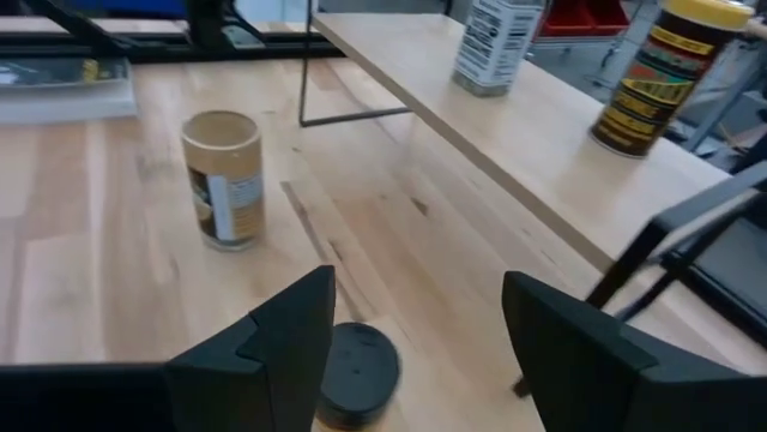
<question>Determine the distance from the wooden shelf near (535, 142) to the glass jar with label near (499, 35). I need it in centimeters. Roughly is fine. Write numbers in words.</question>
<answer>nine centimetres</answer>
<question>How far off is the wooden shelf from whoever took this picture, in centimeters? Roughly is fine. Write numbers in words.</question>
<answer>twenty-nine centimetres</answer>
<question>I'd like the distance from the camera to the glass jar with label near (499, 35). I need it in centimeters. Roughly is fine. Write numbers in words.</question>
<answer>thirty centimetres</answer>
